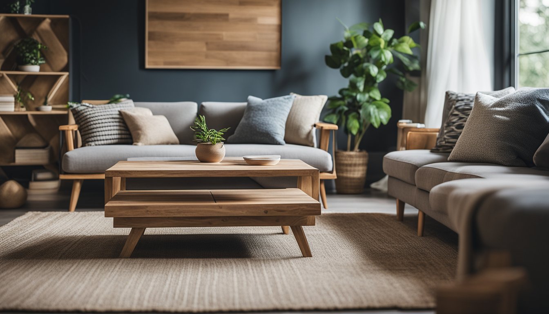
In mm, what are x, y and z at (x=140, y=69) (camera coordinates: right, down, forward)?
(-1342, -879, 5090)

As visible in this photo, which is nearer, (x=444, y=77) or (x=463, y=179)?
(x=463, y=179)

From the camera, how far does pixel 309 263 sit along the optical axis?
233cm

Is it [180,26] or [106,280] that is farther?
[180,26]

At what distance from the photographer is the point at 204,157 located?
9.46 ft

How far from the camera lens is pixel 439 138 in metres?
3.43

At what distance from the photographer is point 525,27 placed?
4.09 m

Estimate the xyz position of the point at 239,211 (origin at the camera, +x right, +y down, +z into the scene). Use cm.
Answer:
(-16, 25, 235)

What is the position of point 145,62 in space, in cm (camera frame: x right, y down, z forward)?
(-128, -94, 504)

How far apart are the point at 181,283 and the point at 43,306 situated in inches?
19.8

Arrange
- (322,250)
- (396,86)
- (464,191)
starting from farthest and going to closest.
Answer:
1. (396,86)
2. (322,250)
3. (464,191)

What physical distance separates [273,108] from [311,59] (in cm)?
127

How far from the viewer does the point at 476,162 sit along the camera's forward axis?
2.80 meters

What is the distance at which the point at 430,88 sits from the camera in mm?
4762

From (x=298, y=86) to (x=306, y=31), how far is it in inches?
22.3

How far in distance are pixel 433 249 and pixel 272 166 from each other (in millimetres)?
933

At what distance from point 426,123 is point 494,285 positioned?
3868 millimetres

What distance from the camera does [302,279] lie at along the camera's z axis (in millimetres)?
2076

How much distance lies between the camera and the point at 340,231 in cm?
305

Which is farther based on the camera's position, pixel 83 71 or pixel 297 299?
pixel 83 71

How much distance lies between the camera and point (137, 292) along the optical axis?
189 cm

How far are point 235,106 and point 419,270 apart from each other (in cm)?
265

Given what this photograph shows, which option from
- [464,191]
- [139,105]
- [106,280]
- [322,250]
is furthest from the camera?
[139,105]
